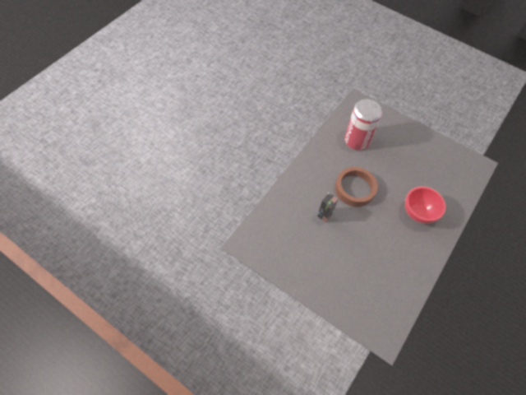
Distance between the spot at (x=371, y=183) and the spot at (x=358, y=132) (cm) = 12.5
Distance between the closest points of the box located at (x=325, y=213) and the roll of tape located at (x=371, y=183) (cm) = 4.4
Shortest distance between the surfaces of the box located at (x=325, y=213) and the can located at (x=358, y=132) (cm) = 18.9
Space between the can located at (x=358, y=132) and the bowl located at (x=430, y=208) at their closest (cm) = 16.2
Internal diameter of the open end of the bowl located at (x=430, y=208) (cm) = 7.9
